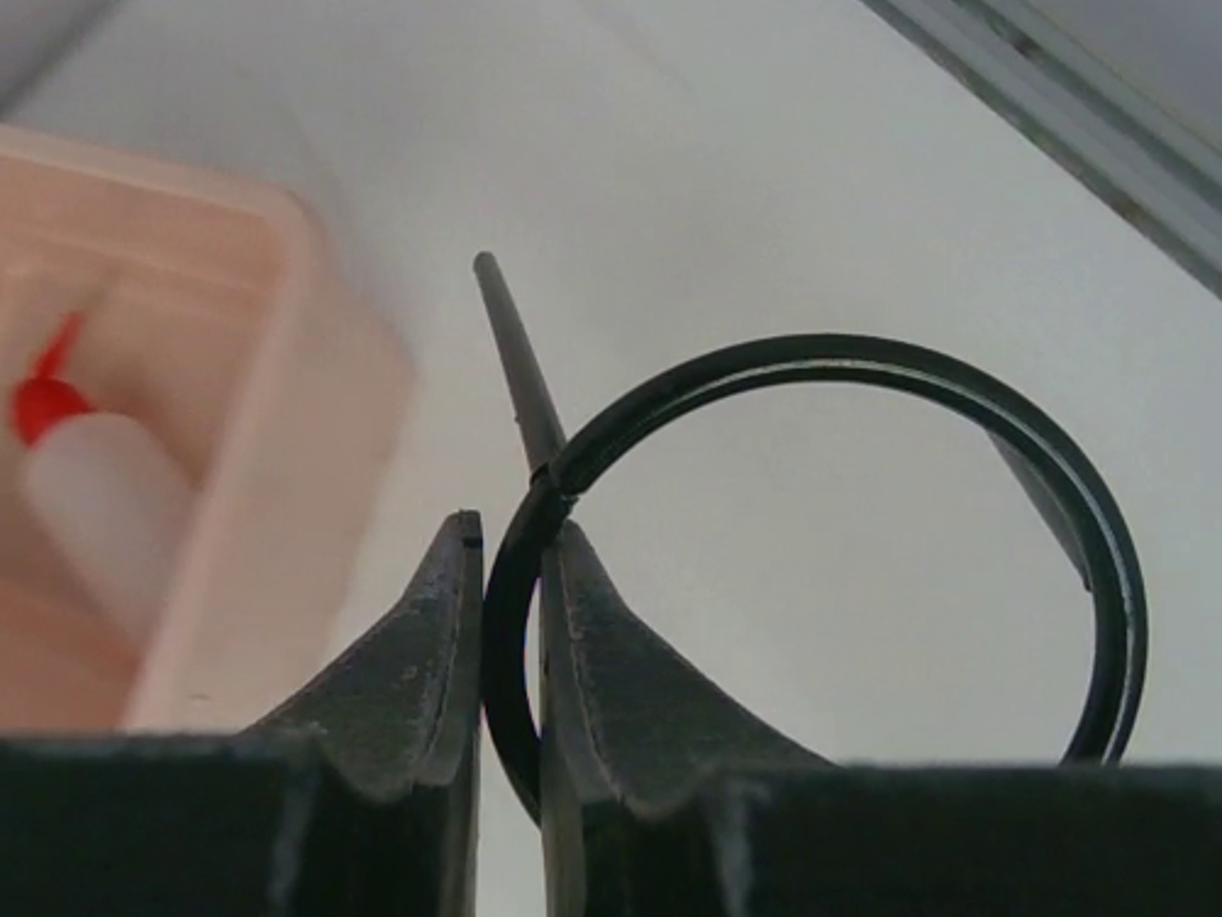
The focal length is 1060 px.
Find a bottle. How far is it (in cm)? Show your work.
Location: (103, 486)
Opposite edges: (37, 521), (158, 443)
Size in pixels = √((158 − 37)² + (521 − 443)²) = 144 px
True size ≈ 6.0 cm
Depth = focal length × true size / size in pixels = 1060 × 6.0 / 144 = 44.2 cm
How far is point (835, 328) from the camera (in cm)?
42.1
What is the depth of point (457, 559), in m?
0.122
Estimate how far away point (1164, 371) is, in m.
0.382
